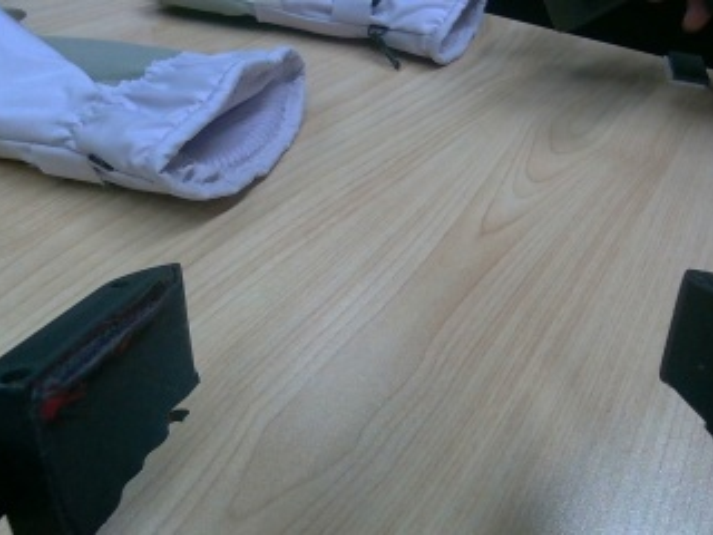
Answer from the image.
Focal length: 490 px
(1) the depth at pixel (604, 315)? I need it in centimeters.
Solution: 15.7
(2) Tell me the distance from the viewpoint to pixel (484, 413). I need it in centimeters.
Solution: 13.2
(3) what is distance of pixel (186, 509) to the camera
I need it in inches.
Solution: 4.5
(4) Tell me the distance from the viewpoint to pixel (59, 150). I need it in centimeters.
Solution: 19.1
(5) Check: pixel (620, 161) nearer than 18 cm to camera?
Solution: No
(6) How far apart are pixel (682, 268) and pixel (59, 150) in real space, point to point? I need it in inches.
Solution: 9.5
